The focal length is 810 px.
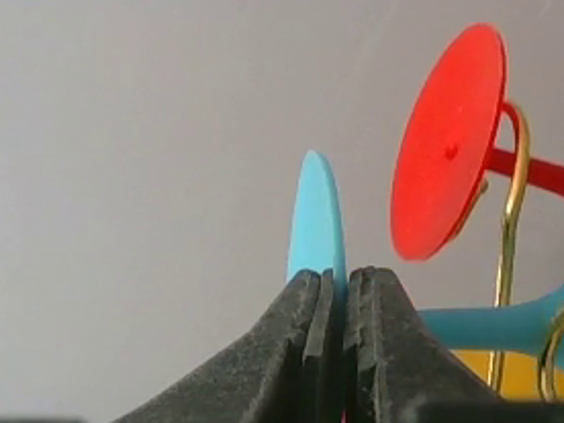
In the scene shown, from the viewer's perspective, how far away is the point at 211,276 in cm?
53.8

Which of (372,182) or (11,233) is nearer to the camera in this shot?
(372,182)

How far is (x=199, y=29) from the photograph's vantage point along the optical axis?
1.295 ft

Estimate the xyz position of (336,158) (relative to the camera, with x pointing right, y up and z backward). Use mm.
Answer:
(32, 30, -460)

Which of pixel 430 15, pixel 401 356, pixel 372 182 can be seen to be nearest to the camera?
pixel 401 356

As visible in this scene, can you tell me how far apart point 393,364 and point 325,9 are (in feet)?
1.032

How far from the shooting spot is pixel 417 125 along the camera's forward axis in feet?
0.901

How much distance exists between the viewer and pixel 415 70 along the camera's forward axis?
16.25 inches

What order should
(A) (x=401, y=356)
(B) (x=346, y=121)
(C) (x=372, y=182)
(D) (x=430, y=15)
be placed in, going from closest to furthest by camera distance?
1. (A) (x=401, y=356)
2. (D) (x=430, y=15)
3. (B) (x=346, y=121)
4. (C) (x=372, y=182)

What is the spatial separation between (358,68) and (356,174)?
0.253 feet

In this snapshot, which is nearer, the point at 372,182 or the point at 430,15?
the point at 430,15

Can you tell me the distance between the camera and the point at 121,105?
431 mm

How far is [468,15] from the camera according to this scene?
0.387 metres

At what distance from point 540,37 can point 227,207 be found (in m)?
0.206

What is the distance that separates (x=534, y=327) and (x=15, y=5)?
30.5cm

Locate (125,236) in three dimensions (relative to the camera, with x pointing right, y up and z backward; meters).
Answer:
(-0.094, -0.015, -0.508)

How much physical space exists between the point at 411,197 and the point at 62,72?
22.5 centimetres

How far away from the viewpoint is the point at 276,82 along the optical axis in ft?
1.376

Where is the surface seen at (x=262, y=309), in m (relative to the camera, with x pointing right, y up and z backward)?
(-0.012, -0.067, -0.562)

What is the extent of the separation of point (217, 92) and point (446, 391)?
352mm

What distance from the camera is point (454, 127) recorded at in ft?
0.800

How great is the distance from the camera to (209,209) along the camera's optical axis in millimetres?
490

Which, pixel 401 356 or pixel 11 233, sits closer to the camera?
pixel 401 356
